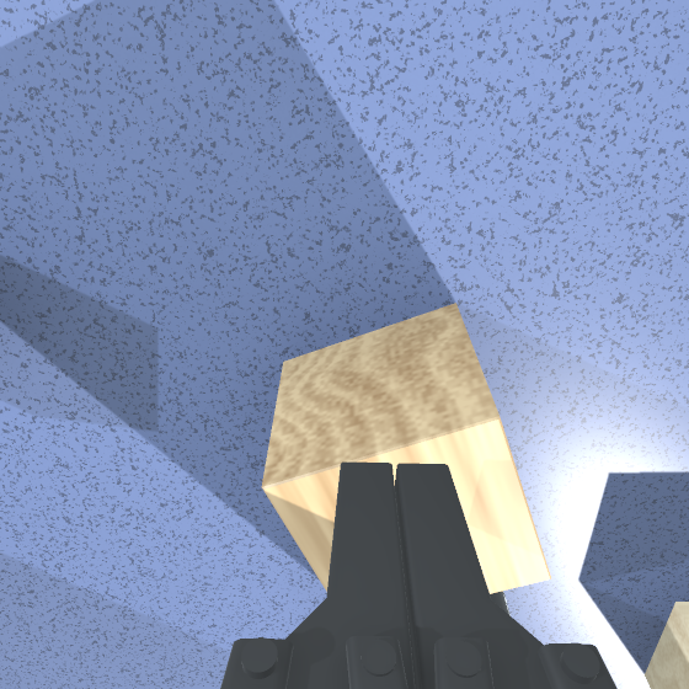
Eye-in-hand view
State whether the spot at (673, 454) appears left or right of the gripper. right
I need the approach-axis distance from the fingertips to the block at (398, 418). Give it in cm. 2.9
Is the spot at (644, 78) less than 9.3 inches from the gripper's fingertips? Yes.
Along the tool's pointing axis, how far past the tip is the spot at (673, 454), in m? 0.075
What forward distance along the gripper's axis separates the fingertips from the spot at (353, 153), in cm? 7.9
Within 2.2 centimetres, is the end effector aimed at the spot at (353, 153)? No.
